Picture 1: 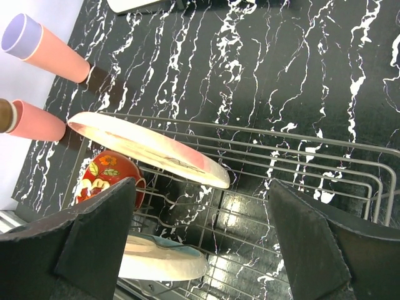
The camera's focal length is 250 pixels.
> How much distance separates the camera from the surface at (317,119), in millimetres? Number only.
340
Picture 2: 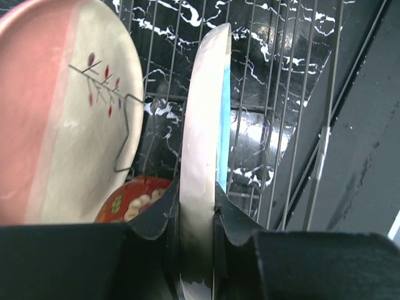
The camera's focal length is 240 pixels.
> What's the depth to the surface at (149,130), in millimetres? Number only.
327
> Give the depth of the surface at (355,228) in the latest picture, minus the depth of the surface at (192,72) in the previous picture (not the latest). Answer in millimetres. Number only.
-149
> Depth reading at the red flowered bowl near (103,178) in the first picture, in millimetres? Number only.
331
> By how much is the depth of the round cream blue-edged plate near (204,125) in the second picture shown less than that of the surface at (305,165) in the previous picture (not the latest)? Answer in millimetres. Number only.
233
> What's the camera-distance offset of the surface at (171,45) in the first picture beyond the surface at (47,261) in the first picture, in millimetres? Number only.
430
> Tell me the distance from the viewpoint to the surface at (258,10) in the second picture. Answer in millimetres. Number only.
315
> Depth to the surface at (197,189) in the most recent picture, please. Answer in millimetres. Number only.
98
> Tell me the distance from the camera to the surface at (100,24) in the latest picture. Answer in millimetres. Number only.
202
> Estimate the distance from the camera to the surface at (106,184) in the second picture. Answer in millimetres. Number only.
275
